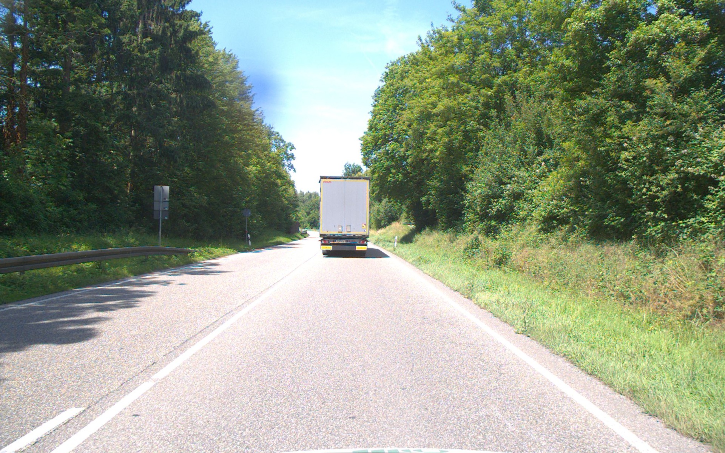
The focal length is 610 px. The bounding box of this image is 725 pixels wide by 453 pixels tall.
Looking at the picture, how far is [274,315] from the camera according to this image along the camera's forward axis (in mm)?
10639

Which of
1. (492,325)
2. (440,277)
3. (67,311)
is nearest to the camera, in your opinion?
(492,325)

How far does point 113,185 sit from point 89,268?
535 inches

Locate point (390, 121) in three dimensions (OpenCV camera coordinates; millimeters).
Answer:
(2021, -8833, 55714)

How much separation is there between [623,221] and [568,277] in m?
2.07

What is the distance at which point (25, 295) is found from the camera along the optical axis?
42.0ft

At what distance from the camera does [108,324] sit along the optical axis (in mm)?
9468

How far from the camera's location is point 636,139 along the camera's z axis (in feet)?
46.5

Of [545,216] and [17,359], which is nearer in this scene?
[17,359]

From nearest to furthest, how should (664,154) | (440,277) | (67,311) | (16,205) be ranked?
1. (67,311)
2. (664,154)
3. (440,277)
4. (16,205)

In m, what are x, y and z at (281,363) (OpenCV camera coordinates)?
(-0.98, 1.51, 6.88)

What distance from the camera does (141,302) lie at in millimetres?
12177

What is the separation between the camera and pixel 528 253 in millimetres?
21885

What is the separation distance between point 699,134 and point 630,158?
61.3 inches

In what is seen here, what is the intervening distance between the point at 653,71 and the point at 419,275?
929 centimetres

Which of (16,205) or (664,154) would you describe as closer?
(664,154)

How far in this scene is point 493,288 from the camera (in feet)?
46.6

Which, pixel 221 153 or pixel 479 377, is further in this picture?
pixel 221 153

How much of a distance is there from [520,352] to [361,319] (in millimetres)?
3334

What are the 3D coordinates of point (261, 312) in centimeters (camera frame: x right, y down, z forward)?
(-193, 155, 1099)

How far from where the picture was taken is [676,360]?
6387 millimetres

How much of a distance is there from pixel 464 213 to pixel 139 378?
105 feet

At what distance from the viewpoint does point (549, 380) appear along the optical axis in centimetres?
637
